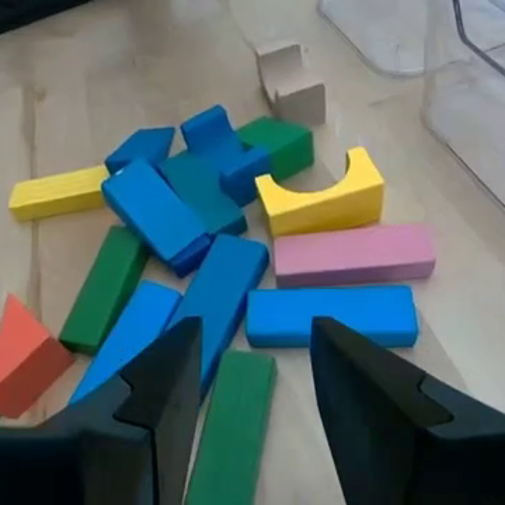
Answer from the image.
Input: Hooking the red block at (31, 358) and towing it rightward across the picture would take it which way, away from the centre or toward the centre?
Output: toward the centre
Input: After a vertical flip (top swapped with bottom), which half of the image would the pink bar be in, left or right?
Output: right
Input: In standard pixel coordinates, does the long green block at (112, 279) have a smaller x-coordinate than the yellow arched block at (340, 208)?
Output: yes
Input: If this photo were turned upside down, would the long green block at (112, 279) show up to the left or right of the yellow arched block at (340, 208)?
Output: right
Input: To drag the pink bar toward the middle of the image, which side of it do you hold, left or right?
Output: left
Input: In OpenGL-style texture coordinates with v = 0 at the bottom of the image, which has the smaller v, the pink bar or the red block at (31, 358)?
Output: the red block
